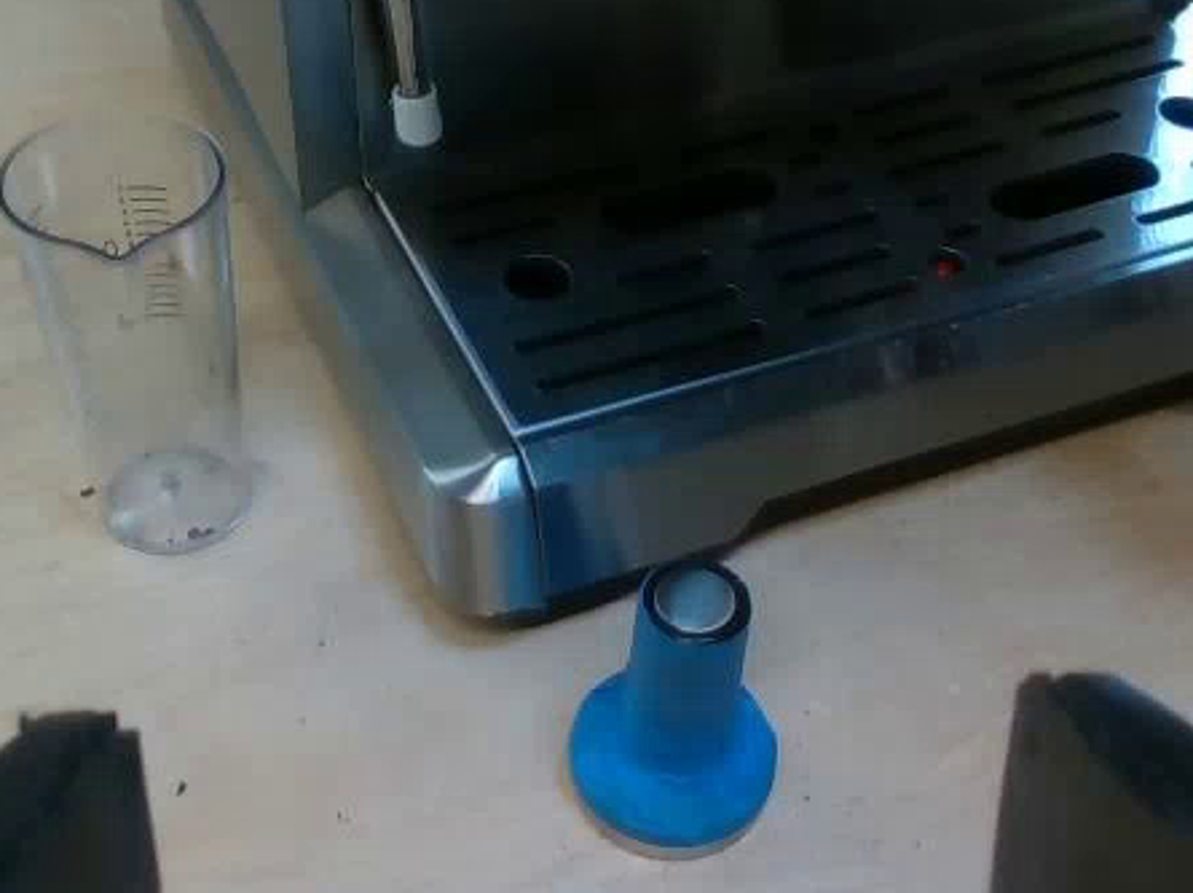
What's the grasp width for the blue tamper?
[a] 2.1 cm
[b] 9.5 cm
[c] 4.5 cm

c

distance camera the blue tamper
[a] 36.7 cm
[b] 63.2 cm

a

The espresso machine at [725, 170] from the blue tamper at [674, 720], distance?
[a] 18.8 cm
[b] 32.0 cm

a

